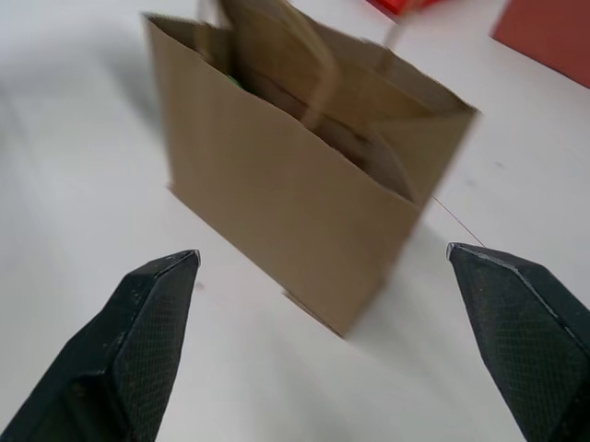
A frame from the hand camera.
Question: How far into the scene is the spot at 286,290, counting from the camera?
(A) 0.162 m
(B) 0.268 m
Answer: B

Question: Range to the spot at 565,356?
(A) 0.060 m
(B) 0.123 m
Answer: A

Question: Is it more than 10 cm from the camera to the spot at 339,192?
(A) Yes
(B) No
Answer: A

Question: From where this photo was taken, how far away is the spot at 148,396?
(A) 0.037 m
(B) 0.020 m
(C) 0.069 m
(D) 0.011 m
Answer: C

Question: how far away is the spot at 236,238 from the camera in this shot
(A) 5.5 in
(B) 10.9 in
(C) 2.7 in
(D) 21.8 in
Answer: B

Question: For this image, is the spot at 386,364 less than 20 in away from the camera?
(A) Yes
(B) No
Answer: A

